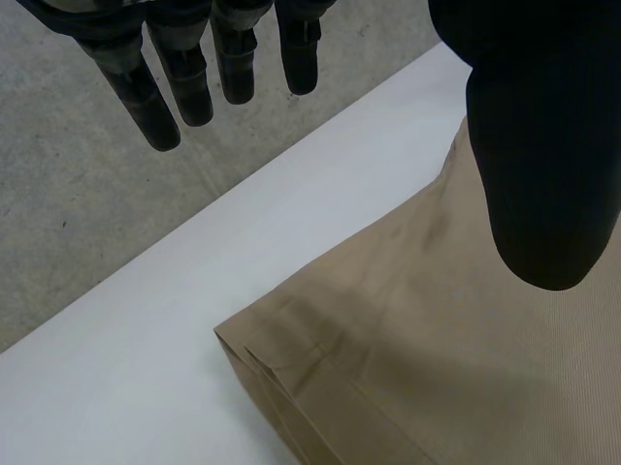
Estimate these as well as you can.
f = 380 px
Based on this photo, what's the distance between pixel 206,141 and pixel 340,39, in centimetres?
32.3cm.
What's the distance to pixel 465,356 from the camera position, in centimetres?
29.9cm.
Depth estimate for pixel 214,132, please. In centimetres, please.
61.7cm.
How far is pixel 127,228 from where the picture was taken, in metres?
0.578m.
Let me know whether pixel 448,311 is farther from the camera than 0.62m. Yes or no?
No.
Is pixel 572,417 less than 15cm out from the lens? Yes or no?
No.
